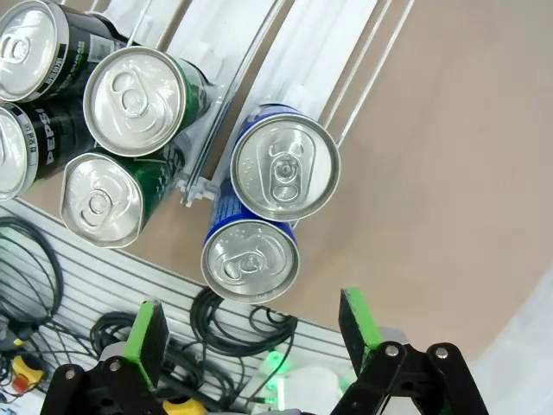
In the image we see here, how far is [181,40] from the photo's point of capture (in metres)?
0.227

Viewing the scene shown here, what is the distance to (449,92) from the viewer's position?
271 millimetres

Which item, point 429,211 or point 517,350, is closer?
point 429,211

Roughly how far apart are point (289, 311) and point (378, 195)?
0.542 ft

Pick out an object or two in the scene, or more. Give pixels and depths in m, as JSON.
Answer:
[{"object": "blue can", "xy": [251, 260], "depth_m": 0.160}]

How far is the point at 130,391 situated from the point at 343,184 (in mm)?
262

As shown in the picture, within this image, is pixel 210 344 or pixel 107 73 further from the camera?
pixel 210 344

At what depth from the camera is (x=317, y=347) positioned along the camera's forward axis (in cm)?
56.7

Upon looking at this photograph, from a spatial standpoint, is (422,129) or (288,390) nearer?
(422,129)

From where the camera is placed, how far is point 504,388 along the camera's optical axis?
3.036ft

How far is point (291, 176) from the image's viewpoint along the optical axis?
14.4 centimetres

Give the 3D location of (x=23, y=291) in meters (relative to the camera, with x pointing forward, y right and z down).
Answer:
(0.475, -0.514, 0.157)

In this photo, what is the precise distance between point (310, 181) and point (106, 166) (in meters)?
0.098

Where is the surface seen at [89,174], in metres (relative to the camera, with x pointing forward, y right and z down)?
(0.133, -0.091, -0.020)

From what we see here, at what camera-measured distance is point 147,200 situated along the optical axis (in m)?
0.147

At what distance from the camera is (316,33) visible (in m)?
0.238

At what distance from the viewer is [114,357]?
3.47 inches

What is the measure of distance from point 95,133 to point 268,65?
16.8 centimetres
